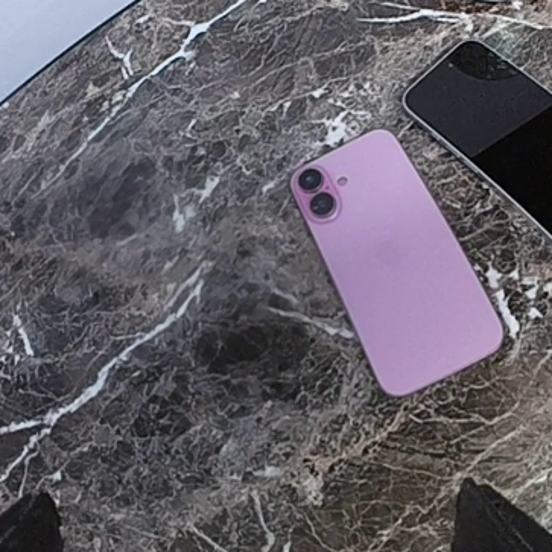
**Question:** Sorting the image centre and the purple phone at <396, 262> by x descending, which comes first, the object or the centre?
**Answer:** the object

**Question:** Which of the bare black phone at <525, 145> or the purple phone at <396, 262> does not have the other one to its right, from the camera's view?
**Answer:** the bare black phone

